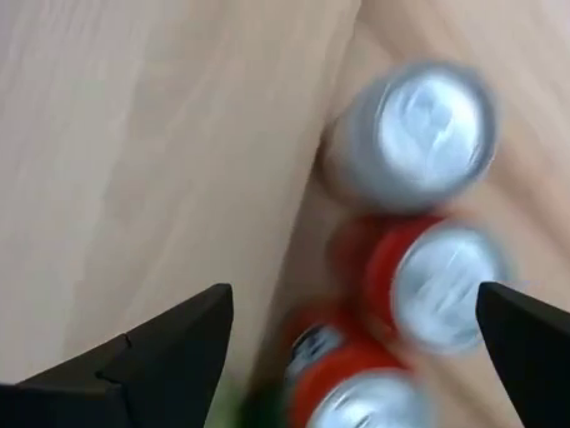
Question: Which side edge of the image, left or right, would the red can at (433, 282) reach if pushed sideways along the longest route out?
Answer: left

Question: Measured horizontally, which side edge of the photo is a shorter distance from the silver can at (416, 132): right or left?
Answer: right

